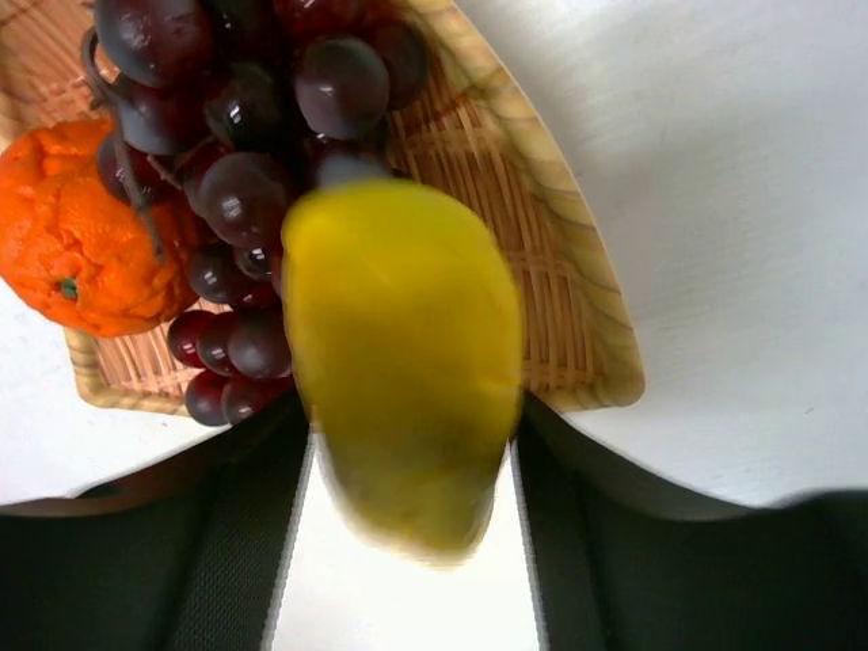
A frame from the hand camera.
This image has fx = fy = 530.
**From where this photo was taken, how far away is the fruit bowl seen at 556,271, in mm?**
156 mm

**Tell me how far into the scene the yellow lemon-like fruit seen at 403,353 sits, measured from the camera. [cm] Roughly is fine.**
11 cm

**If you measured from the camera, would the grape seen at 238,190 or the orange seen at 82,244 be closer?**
the grape

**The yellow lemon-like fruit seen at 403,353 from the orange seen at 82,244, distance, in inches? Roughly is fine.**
4 in

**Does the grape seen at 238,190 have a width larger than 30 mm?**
nope

